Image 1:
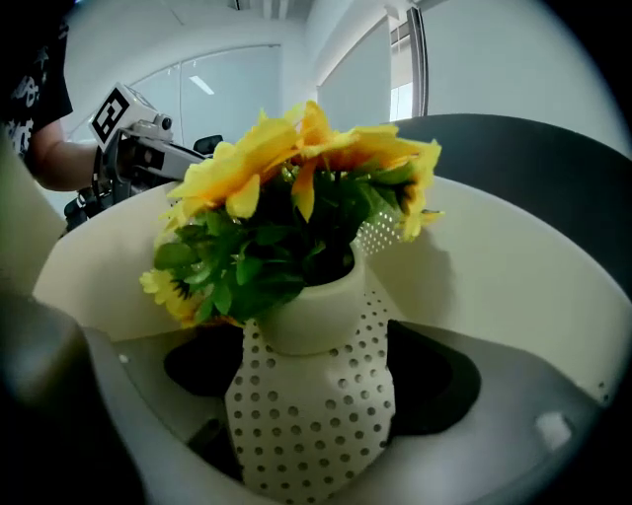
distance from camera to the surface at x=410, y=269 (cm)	13
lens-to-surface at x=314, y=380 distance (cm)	10
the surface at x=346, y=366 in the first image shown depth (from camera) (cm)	11
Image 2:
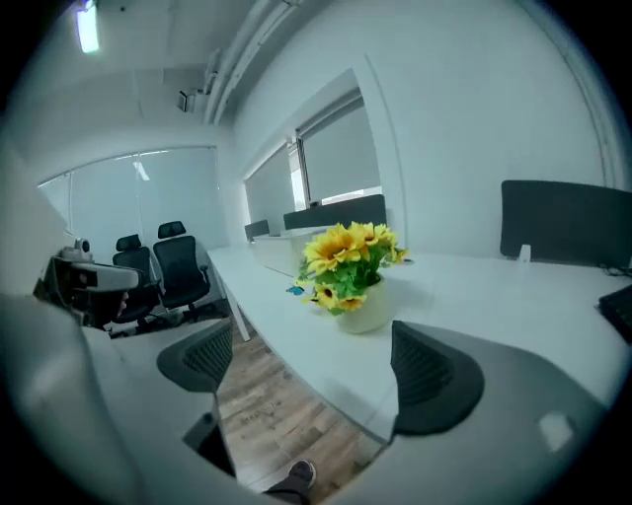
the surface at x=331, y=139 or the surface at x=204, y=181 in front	surface at x=331, y=139
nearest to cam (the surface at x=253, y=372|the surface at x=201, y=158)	surface at x=253, y=372
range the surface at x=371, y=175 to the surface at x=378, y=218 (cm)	40
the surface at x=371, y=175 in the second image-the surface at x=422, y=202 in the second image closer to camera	surface at x=422, y=202 in the second image
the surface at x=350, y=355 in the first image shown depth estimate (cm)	11
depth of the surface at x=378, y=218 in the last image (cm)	59
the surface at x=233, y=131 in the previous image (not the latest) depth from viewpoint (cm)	124
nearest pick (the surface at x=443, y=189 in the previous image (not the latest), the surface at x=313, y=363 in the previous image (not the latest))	surface at x=443, y=189 in the previous image (not the latest)
